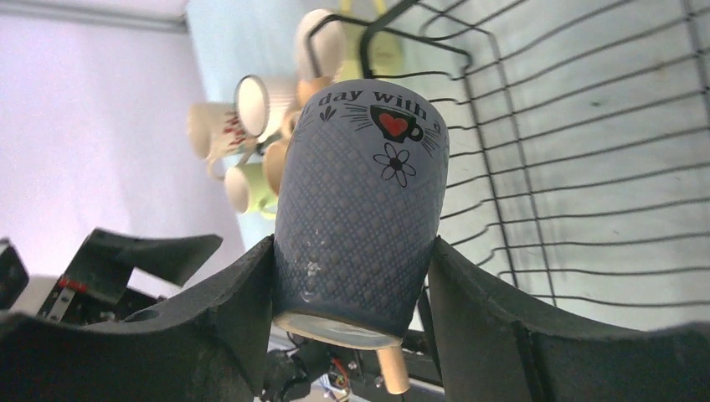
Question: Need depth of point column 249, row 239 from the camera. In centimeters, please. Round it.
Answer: Around 83 cm.

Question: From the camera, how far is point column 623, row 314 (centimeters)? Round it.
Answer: Somewhere near 33 cm.

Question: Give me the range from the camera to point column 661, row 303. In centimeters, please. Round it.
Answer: 31 cm or so.

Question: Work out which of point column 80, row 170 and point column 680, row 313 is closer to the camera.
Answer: Point column 680, row 313.

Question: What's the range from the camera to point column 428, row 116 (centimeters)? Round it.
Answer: 14 cm or so.

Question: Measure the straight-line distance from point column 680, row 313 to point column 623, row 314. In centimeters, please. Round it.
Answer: It comes to 4 cm.

